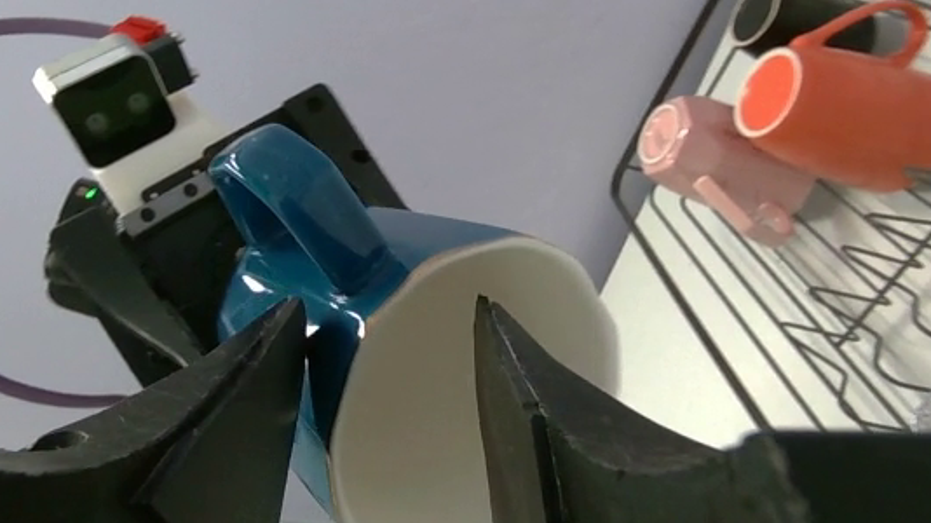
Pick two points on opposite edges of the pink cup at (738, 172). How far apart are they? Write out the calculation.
Actual span ≈ 12.9 cm
Endpoints: (648, 116), (797, 208)
Apparent span = sqrt((797 - 648)^2 + (208 - 116)^2) = 175 px
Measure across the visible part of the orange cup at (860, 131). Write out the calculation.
Actual span ≈ 11.5 cm
Endpoints: (811, 32), (890, 191)
Apparent span = sqrt((890 - 811)^2 + (191 - 32)^2) = 178 px
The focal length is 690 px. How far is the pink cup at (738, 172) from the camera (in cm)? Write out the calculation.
Depth = focal length * actual span / apparent span = 690 * 12.9 / 175 = 50.9 cm
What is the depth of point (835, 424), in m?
0.465
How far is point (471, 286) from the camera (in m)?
0.144
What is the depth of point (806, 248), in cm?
52.8
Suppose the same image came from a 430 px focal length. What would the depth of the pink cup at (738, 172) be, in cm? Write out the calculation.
Depth = focal length * actual span / apparent span = 430 * 12.9 / 175 = 31.7 cm
